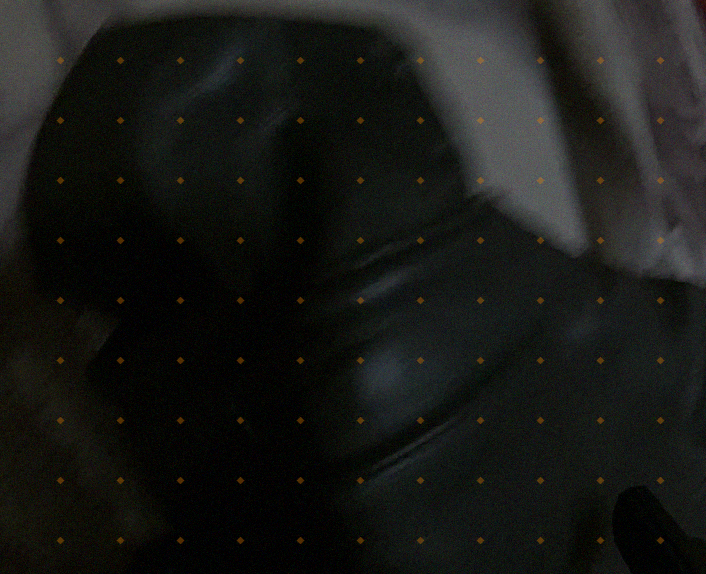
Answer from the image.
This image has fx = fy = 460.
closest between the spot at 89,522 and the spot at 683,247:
the spot at 89,522
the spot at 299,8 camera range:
12.9 centimeters
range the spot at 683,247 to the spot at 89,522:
39.3 centimeters
